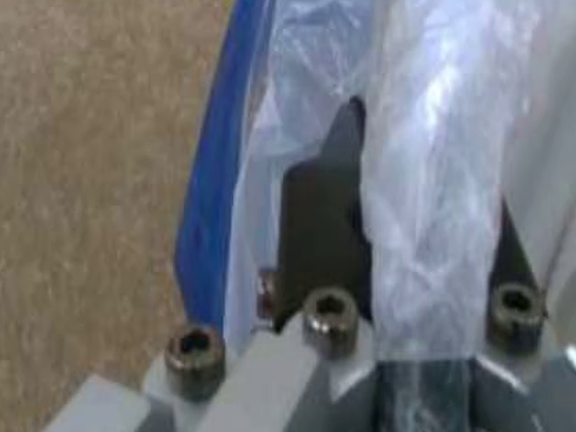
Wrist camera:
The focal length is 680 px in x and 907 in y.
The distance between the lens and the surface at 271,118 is 16 cm.
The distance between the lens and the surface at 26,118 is 41 cm.
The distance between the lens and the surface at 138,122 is 42 cm.
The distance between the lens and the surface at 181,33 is 44 cm.
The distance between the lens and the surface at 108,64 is 43 cm.
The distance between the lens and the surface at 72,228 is 40 cm.
